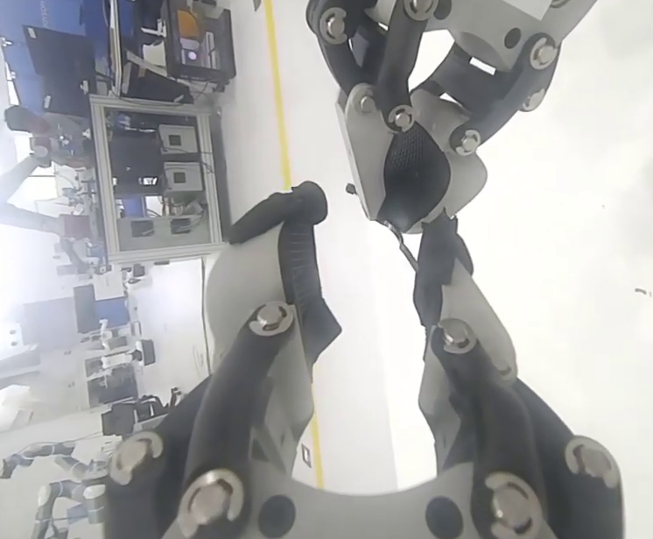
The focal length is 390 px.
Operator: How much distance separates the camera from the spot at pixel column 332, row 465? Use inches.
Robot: That's 95.9 in.
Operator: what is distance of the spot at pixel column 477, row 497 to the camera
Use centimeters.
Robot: Looks like 6.3 cm.
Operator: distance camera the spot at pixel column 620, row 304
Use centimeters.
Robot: About 31.8 cm.
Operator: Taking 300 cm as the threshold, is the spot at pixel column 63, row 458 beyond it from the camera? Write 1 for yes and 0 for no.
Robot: 1
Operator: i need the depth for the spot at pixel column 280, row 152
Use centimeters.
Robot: Its depth is about 241.0 cm.
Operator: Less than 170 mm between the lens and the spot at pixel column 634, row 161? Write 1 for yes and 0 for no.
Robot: 0
